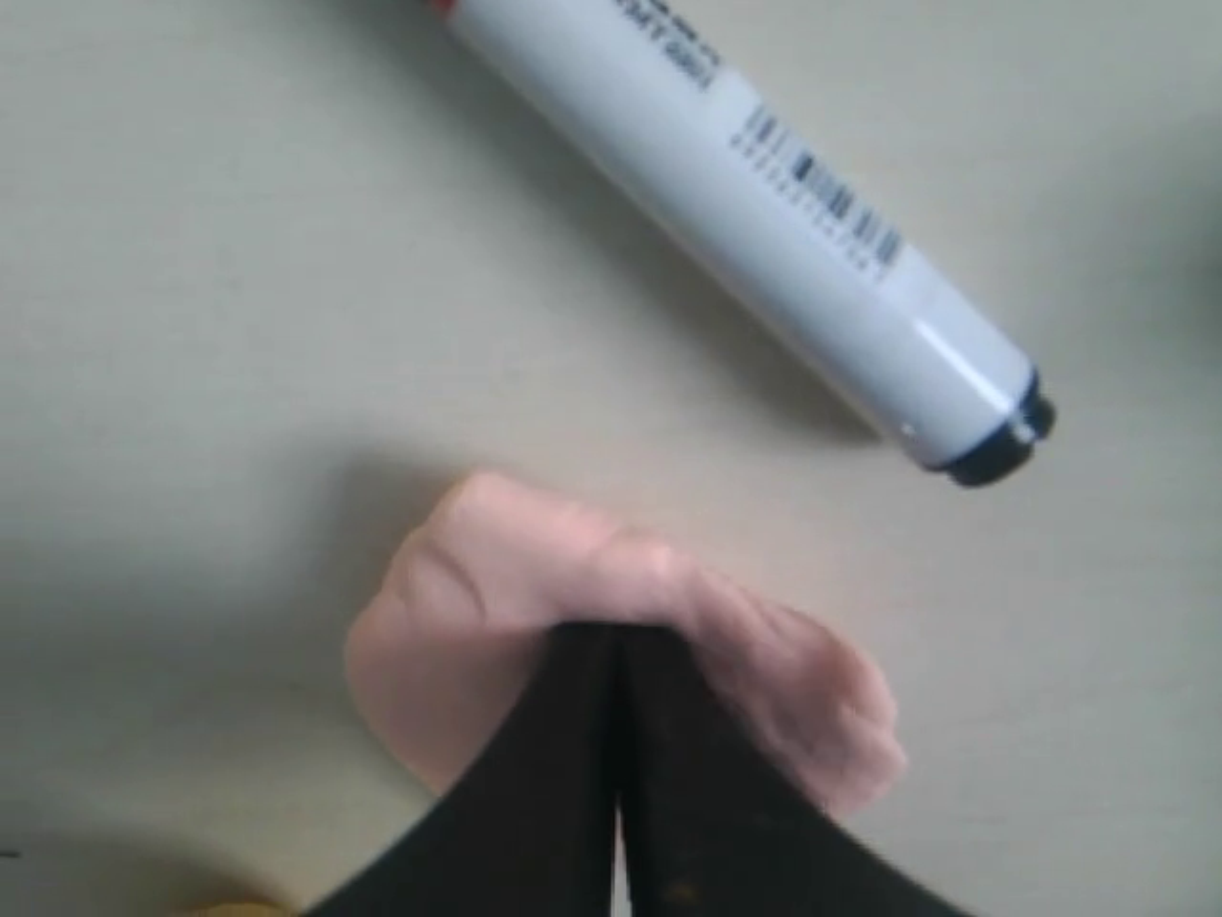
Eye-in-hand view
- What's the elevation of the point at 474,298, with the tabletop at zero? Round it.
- Its height is 0 centimetres.
